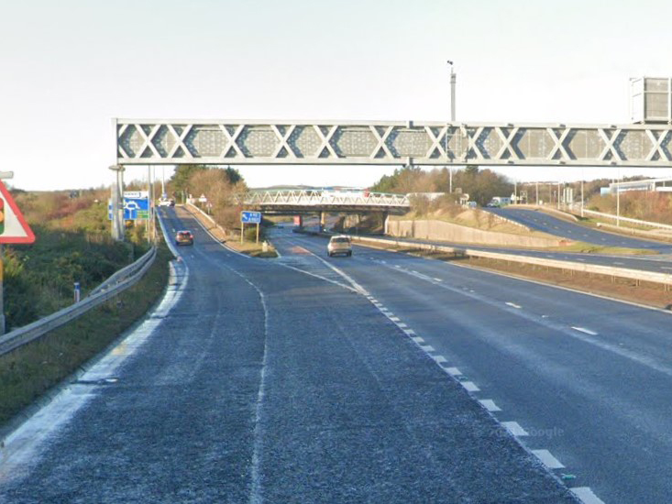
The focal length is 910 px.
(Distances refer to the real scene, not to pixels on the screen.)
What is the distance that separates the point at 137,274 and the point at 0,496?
26895 mm

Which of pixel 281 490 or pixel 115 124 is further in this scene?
pixel 115 124

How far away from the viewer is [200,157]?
4555 cm

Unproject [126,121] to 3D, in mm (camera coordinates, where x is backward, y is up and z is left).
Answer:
(-44870, 6471, 10354)

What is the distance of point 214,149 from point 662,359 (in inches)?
1364

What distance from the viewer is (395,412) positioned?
1006 centimetres

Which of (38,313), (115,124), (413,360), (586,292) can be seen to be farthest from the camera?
(115,124)

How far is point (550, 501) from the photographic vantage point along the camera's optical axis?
6.53 m

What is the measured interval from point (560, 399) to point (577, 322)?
10.0 meters

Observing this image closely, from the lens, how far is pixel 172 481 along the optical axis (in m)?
7.23

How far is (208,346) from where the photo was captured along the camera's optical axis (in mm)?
16641

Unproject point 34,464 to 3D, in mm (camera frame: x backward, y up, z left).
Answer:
(-7854, -1841, 2617)

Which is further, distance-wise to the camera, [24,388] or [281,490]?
[24,388]

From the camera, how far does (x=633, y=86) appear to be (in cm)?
4657

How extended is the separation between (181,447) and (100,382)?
456cm

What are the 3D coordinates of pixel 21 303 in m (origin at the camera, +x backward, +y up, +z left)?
(-17.48, -1.00, 6.07)

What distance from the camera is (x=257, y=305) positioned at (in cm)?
2686

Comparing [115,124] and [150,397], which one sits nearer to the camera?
[150,397]

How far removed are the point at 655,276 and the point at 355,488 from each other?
79.6ft

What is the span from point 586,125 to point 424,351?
1368 inches

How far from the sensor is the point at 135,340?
58.9ft

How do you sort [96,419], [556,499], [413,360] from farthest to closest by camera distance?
[413,360] → [96,419] → [556,499]

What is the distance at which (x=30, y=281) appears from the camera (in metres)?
21.0
